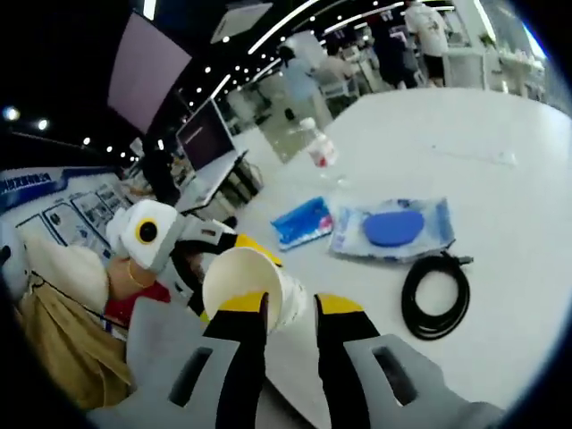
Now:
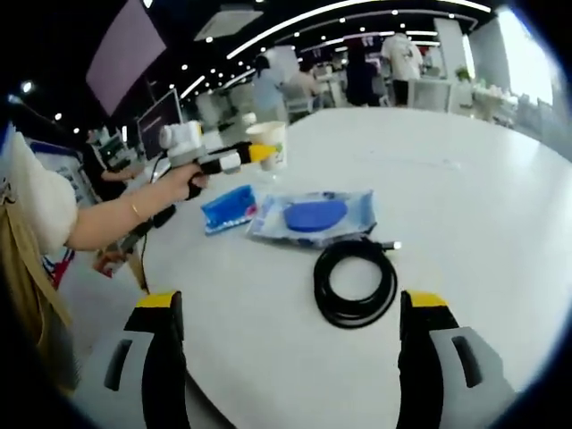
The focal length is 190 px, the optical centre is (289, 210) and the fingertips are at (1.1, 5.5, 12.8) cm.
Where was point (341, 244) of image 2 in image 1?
[425, 260]
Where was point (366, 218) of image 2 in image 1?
[445, 232]
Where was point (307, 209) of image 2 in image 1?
[386, 221]
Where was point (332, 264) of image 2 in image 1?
[417, 280]
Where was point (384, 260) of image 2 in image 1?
[460, 273]
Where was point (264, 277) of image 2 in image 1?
[353, 296]
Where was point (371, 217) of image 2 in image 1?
[450, 231]
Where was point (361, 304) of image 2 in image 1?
[441, 318]
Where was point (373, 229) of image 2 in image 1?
[451, 244]
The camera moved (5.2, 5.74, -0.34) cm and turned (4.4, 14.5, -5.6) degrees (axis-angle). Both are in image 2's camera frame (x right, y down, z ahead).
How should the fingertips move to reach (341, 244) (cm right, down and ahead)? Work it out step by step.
Match in image 1: (425, 260)
Lens distortion: too large to triangulate
Estimated depth ≈ 24.3 cm
Right of the camera ≈ 6.9 cm
Down from the camera ≈ 4.5 cm
From the fingertips = (right, down, depth) - fingertips = (6.9, 4.5, 24.3) - (1.1, 5.5, 12.8) = (5.8, -1.0, 11.5) cm
Between the fingers? no
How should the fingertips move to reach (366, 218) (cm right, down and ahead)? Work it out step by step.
Match in image 1: (445, 232)
Lens distortion: too large to triangulate
Estimated depth ≈ 24.8 cm
Right of the camera ≈ 10.7 cm
Down from the camera ≈ 1.1 cm
From the fingertips = (right, down, depth) - fingertips = (10.7, 1.1, 24.8) - (1.1, 5.5, 12.8) = (9.6, -4.4, 12.0) cm
Between the fingers? no
